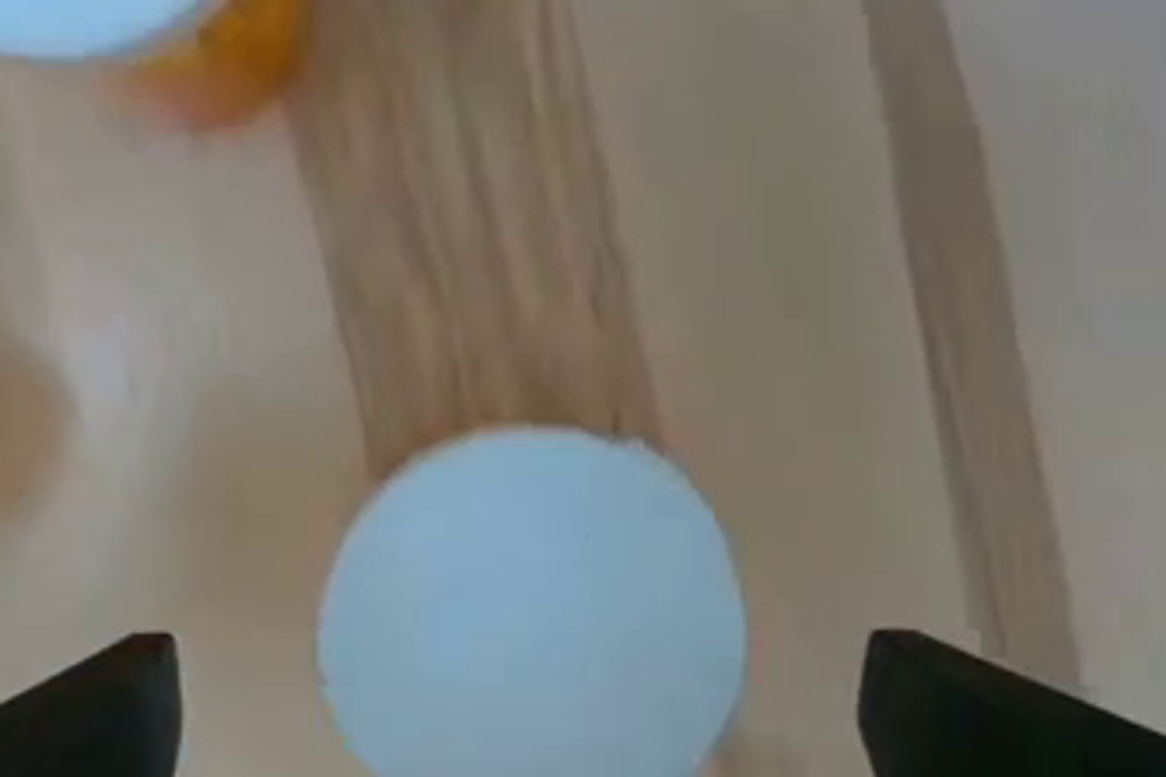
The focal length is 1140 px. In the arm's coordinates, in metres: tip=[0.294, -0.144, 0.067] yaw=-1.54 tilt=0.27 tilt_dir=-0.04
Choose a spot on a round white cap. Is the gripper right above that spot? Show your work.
Round white cap: pixel (533, 614)
Spot straight below the gripper: (525, 663)
Offset right in the picture ≈ 0.001 m
Offset up in the picture ≈ 0.005 m
Picture right, in the arm's axes = (cos(yaw), sin(yaw)) = (cos(-1.54), sin(-1.54)) = (0.031, -1.000)
Picture up, in the arm's axes = (-sin(yaw), cos(yaw)) = (1.000, 0.031)
Move = offset right × picture right + offset up × picture up = 0.001 × (0.031, -1.000) + 0.005 × (1.000, 0.031) = (0.005, -0.001) m
Goal = tip + move = (0.294, -0.144) + (0.005, -0.001) = (0.299, -0.145) m
Distance to move = √(0.005² + (-0.001)²) = 0.005 m
Lined up (within 0.02 m)? 0.005 < 0.02, so yes
